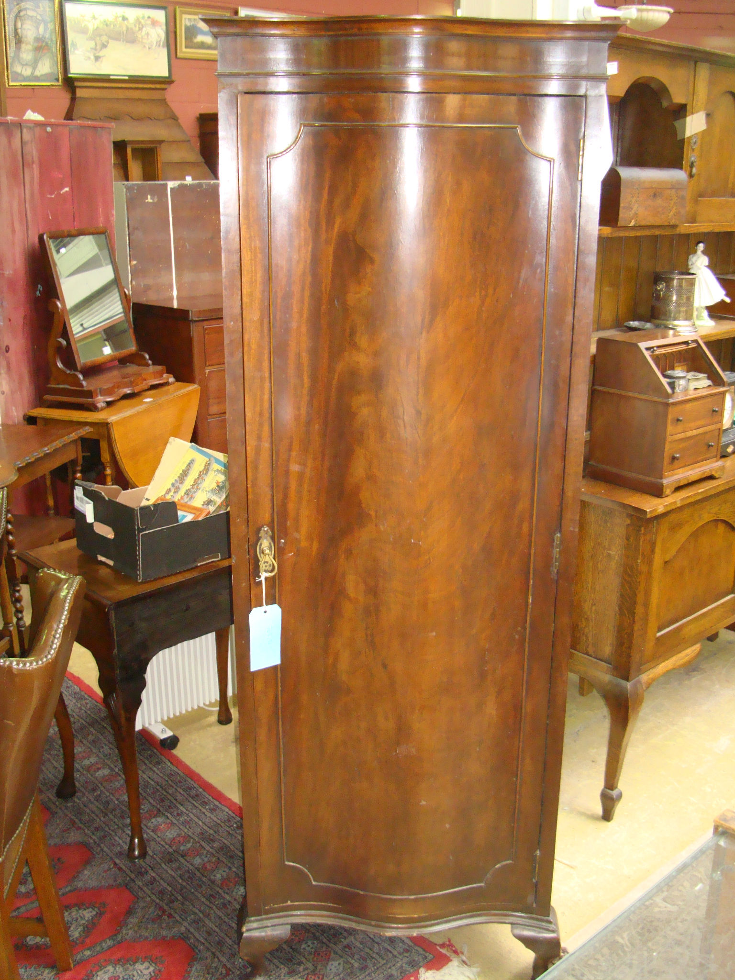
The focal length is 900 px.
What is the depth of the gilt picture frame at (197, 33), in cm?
603.1
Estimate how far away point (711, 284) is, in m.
2.951
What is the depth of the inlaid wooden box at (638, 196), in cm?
254.7
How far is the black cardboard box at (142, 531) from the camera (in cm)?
231.6
